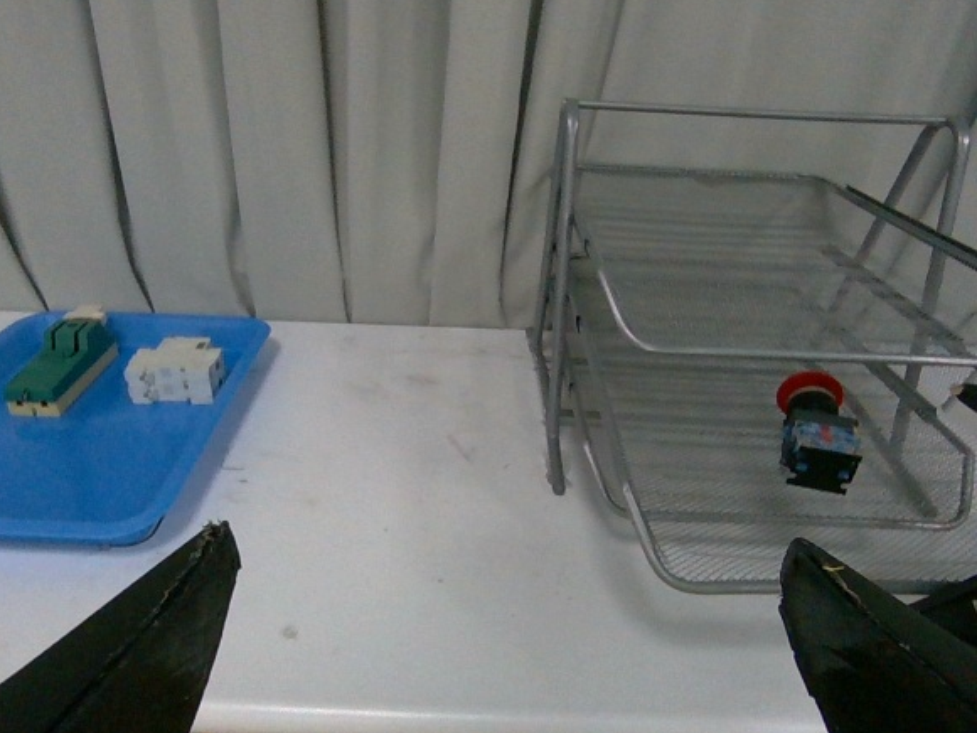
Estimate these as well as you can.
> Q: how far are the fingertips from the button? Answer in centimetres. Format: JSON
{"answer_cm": 34.2}
